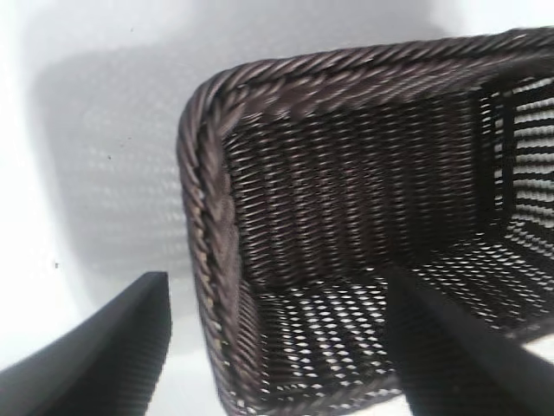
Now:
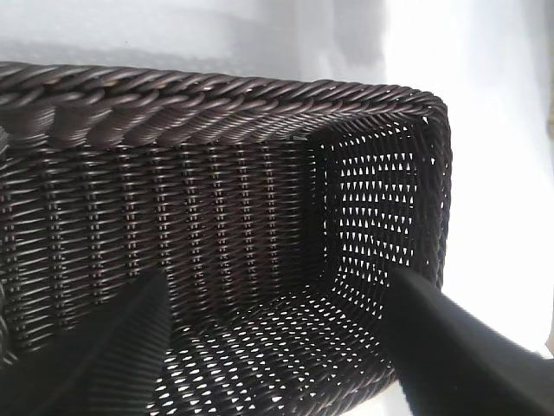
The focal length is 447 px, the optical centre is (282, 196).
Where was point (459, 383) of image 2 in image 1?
on the gripper
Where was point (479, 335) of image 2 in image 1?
on the gripper
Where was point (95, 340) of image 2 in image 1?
on the gripper
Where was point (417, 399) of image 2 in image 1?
on the gripper
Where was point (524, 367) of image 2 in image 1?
on the gripper
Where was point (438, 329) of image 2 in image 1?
on the gripper
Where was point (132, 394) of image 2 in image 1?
on the gripper
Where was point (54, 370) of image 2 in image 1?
on the gripper
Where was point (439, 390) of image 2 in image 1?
on the gripper
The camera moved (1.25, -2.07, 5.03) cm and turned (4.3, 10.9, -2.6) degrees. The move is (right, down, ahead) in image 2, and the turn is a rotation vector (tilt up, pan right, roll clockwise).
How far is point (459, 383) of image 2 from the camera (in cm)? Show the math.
Same point in image 1: it moves with the camera, so can't triangulate
Estimated depth ~ 8.3 cm
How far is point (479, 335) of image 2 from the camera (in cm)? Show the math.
Same point in image 1: it moves with the camera, so can't triangulate
Estimated depth ~ 8.7 cm
